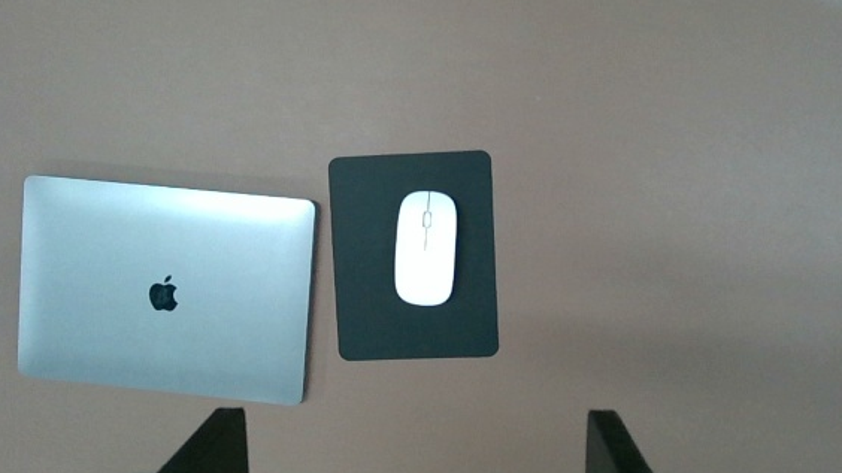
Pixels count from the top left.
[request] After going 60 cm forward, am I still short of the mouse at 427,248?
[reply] Nope.
